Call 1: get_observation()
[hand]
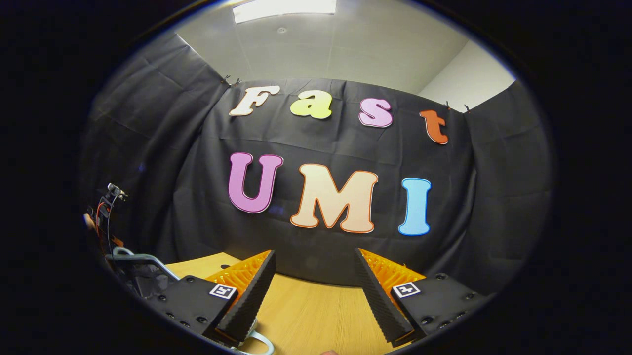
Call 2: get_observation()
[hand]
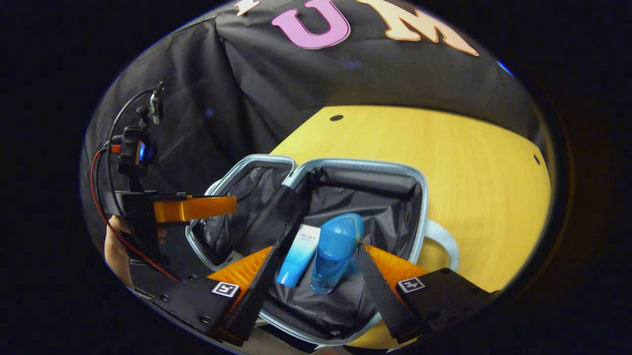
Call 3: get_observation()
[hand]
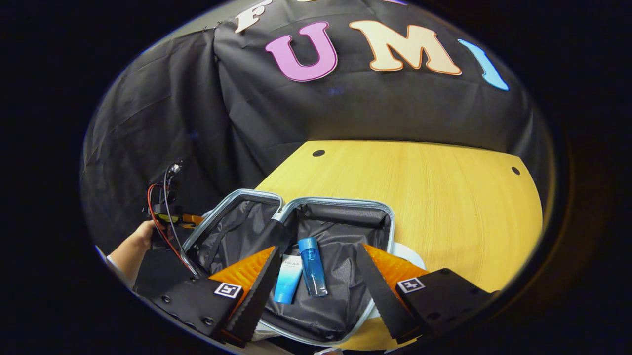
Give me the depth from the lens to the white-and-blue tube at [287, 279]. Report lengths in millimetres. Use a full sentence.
The estimated depth of the white-and-blue tube at [287, 279] from the camera is 247 mm.

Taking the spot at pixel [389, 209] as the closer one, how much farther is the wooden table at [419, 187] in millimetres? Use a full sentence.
The additional distance from the camera to the wooden table at [419, 187], beyond the spot at pixel [389, 209], is 65 mm.

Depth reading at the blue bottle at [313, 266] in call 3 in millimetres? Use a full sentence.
Measured from the camera, the blue bottle at [313, 266] in call 3 is 258 mm away.

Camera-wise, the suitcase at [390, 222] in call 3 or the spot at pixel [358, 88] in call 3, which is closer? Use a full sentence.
The nearer to the camera, of the suitcase at [390, 222] in call 3 and the spot at pixel [358, 88] in call 3, is the suitcase at [390, 222] in call 3.

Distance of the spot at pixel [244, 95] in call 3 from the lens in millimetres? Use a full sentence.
The depth of the spot at pixel [244, 95] in call 3 is 650 mm.

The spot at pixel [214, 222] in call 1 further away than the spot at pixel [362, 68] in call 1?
no

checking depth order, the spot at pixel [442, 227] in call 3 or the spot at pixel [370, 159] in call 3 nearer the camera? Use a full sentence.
Comparing the spot at pixel [442, 227] in call 3 with the spot at pixel [370, 159] in call 3, the nearer to the camera is the spot at pixel [442, 227] in call 3.

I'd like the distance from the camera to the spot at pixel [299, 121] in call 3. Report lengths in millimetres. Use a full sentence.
Seen from the camera, the spot at pixel [299, 121] in call 3 lies at a depth of 671 mm.

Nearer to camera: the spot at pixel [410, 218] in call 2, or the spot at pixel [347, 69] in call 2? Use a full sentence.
Of the spot at pixel [410, 218] in call 2 and the spot at pixel [347, 69] in call 2, nearest the camera position is the spot at pixel [410, 218] in call 2.

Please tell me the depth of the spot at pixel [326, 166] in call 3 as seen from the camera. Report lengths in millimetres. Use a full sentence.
The scene depth at the spot at pixel [326, 166] in call 3 is 543 mm.

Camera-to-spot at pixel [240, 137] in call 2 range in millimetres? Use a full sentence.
Looking through the camera, the spot at pixel [240, 137] in call 2 is about 812 mm away.

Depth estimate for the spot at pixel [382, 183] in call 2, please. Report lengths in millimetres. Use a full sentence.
From the look of it, the spot at pixel [382, 183] in call 2 is 266 mm from the camera.

